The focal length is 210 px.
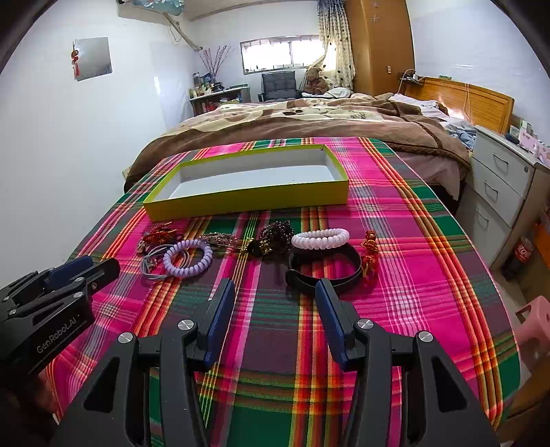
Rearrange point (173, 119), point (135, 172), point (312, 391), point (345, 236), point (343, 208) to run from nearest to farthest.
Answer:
point (312, 391)
point (345, 236)
point (343, 208)
point (135, 172)
point (173, 119)

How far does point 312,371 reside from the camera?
0.375ft

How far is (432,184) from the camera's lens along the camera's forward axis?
759mm

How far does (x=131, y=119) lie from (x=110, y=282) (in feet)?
6.483

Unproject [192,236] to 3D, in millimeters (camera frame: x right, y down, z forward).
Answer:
(-97, 7, 242)

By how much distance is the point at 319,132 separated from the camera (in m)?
0.784

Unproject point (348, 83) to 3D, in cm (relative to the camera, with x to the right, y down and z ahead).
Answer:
(102.3, -199.6, 222.9)

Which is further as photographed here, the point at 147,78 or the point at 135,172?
the point at 147,78

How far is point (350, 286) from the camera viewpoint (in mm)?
160

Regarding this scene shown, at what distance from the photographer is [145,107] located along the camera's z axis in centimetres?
152.6

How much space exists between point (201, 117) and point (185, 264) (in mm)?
1276

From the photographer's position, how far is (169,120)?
6.351ft

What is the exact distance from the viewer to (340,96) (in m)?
2.167

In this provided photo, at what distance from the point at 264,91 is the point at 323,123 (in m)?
2.139

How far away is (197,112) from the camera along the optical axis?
2459 mm

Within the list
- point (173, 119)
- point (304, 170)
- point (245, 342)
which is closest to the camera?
point (245, 342)

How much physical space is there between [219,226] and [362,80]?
8.830 feet

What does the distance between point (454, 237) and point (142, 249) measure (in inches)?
15.07

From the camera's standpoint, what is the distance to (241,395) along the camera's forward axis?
105 millimetres

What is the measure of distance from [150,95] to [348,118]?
190.3 centimetres

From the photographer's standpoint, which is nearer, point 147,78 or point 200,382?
point 200,382

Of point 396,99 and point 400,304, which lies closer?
point 400,304

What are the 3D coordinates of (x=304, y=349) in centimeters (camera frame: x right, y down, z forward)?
(2.1, 8.2, 12.8)
